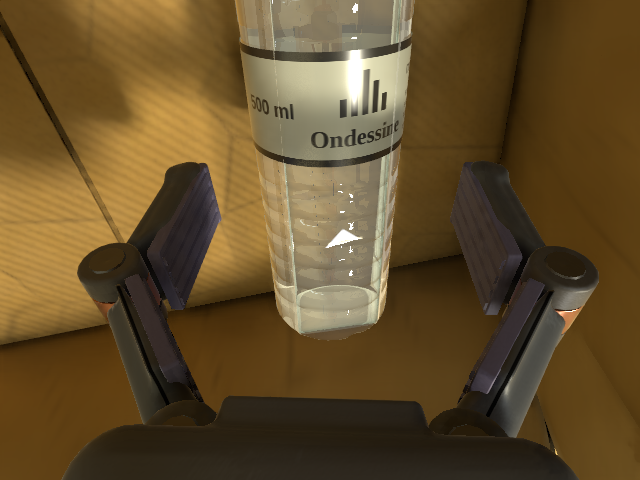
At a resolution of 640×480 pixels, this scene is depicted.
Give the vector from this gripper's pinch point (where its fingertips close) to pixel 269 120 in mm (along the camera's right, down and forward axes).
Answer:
(-23, -29, 7)

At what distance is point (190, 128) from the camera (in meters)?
0.191

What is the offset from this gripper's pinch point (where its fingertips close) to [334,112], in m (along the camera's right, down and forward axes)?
(0.000, -0.029, -0.002)

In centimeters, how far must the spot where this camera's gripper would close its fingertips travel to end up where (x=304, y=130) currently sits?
2.6

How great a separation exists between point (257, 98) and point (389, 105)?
0.047m

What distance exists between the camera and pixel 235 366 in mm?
228

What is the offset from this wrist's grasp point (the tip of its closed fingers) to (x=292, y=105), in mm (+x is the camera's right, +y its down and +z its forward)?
(-14, -32, -2)

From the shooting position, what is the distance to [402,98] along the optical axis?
0.481ft

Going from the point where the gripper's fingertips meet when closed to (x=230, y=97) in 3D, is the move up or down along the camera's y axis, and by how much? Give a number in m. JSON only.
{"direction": "up", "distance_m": 0.053}

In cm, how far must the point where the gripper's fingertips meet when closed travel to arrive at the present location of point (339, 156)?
1.8

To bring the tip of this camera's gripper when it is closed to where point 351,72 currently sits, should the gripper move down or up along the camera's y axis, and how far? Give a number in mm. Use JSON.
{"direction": "up", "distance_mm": 40}

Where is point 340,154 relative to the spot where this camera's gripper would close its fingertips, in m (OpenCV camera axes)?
(0.003, -0.017, 0.007)

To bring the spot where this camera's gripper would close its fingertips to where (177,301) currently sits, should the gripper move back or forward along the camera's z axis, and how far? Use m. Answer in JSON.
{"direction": "back", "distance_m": 0.021}

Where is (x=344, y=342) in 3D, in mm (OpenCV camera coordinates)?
(14, 60, 231)

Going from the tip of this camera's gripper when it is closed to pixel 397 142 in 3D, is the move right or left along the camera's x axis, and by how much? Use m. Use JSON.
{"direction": "right", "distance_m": 0.026}

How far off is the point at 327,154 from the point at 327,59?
0.032 metres

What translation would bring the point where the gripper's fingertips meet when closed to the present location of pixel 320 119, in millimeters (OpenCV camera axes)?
(-4, -27, -1)

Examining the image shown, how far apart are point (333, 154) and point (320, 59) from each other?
3.2 cm

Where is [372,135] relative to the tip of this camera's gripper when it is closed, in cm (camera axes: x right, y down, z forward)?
(1.4, -2.4, 0.7)

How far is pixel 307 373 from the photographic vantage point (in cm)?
22.1
